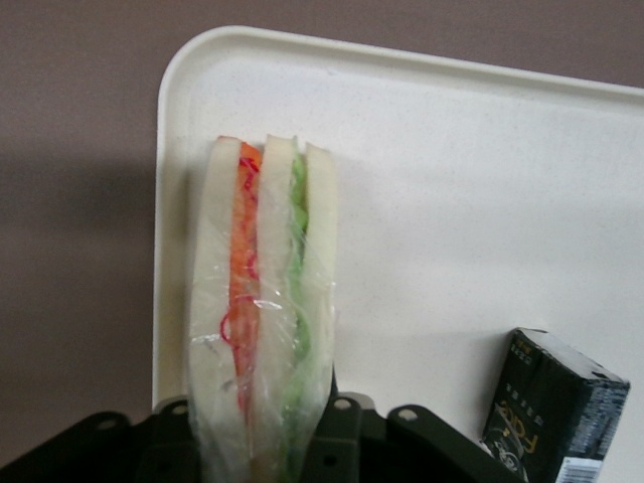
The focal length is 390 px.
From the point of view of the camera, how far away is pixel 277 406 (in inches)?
4.34

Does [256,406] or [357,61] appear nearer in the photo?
[256,406]

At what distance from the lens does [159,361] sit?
7.48 inches

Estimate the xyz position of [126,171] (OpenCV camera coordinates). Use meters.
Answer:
(-0.090, -0.034, 0.176)

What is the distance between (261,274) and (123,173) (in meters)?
0.10

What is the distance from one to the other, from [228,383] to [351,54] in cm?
14.6

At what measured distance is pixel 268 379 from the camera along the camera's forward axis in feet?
0.37

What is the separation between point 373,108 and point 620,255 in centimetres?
15.8

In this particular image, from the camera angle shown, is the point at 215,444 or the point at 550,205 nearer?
the point at 215,444

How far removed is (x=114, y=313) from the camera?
0.612ft

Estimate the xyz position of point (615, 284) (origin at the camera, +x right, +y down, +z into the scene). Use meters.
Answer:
(0.161, 0.021, 0.214)

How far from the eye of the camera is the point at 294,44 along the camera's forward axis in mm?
171

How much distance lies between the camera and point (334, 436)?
0.10m

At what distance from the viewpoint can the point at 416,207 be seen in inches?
7.59

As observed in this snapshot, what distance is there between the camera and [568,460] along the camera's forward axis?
16.6 centimetres

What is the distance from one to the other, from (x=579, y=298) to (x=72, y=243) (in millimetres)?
260

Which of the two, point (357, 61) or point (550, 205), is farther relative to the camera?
point (550, 205)

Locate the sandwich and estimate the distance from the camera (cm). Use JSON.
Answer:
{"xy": [264, 312], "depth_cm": 12.2}
